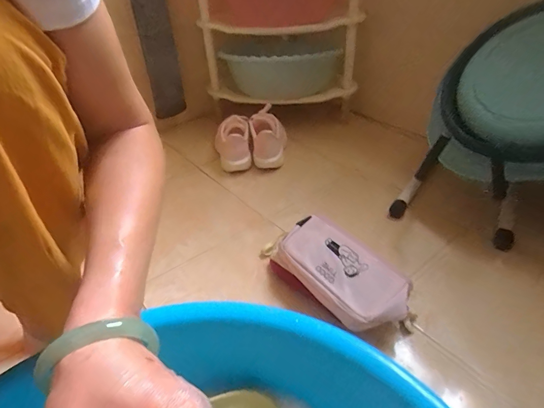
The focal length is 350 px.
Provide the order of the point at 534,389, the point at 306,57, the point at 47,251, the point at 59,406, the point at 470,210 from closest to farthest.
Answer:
the point at 59,406, the point at 47,251, the point at 534,389, the point at 470,210, the point at 306,57

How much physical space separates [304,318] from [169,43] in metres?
0.97

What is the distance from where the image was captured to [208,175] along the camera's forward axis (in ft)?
3.02

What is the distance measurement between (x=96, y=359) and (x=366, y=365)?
8.93 inches

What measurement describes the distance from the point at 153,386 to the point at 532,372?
527mm

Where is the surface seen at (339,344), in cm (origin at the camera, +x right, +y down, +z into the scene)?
(6.3, 13.2, 32.9)

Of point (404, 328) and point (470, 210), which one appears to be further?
point (470, 210)

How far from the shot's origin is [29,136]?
0.692ft

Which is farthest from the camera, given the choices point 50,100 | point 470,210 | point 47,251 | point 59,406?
point 470,210

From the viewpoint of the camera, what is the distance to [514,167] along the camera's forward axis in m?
0.61

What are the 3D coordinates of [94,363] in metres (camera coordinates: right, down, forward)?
(-0.092, 0.083, 0.183)

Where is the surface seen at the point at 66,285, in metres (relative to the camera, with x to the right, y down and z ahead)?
(-0.163, 0.065, 0.279)

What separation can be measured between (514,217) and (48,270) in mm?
806

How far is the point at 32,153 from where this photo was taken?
0.22 metres

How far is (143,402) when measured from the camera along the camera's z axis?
173 mm

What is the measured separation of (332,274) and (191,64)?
82.3 cm

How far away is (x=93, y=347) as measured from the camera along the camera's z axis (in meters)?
0.19

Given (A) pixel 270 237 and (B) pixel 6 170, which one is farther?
(A) pixel 270 237

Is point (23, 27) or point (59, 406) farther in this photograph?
point (23, 27)

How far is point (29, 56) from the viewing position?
195mm

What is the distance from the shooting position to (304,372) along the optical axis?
0.35m

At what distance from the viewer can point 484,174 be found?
622 millimetres

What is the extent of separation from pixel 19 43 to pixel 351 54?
36.14 inches
